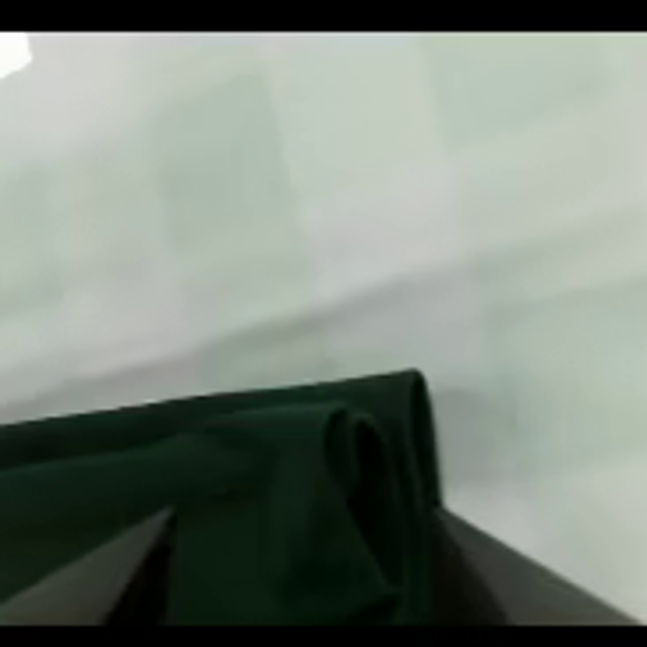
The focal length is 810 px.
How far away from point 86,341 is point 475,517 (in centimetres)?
12.4

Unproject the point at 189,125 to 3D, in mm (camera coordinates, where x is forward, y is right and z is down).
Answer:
(226, -37, -55)

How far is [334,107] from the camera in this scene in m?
0.209

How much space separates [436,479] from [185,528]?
0.066 metres

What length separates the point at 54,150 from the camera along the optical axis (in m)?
0.242

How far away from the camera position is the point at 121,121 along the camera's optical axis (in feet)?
0.766

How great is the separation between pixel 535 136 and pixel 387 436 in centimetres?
7.9

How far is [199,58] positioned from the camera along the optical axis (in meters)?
0.224

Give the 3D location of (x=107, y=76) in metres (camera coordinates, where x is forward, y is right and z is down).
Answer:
(0.235, -0.062, -0.071)

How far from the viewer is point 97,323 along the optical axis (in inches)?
9.42

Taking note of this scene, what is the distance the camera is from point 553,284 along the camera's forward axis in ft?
0.629

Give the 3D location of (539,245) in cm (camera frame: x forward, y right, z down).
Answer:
(19.2, 5.0, -1.8)

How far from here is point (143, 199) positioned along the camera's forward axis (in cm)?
23.2

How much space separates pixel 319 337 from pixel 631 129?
88 millimetres

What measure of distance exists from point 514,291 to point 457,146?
0.037 meters

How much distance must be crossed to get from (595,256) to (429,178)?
0.043 meters

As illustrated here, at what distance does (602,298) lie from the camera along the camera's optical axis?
188 mm

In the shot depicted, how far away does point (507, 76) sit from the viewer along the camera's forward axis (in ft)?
0.634
